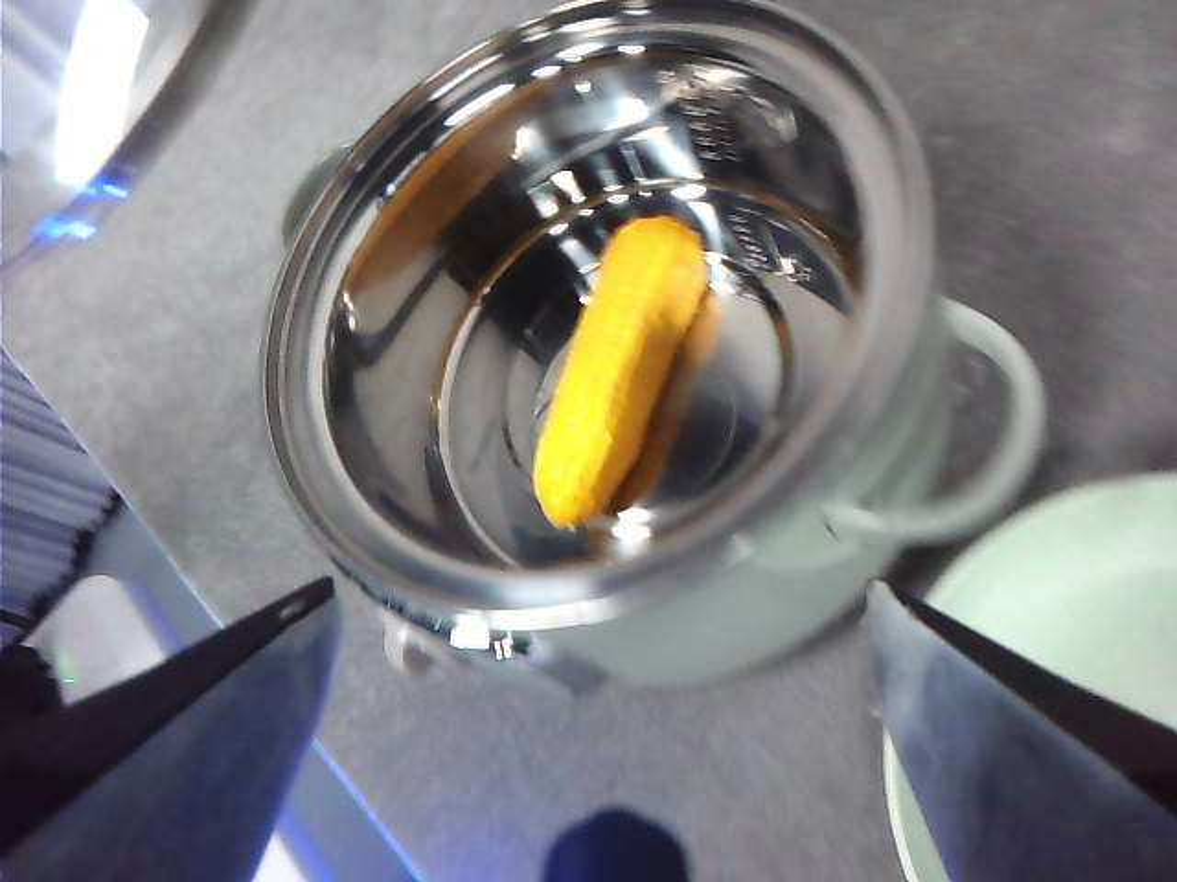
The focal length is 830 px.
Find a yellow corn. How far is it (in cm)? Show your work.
Position in the image: (617, 370)
Edges: (560, 526), (676, 220)
Span in the image = sqrt((676 - 560)**2 + (526 - 220)**2) = 327 px
True span ~ 13.0 cm
Distance from the camera = focal length * true span / span in the image = 830 * 13.0 / 327 = 33.0 cm
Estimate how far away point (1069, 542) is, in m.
0.30
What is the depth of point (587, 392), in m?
0.31
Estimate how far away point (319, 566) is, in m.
0.44
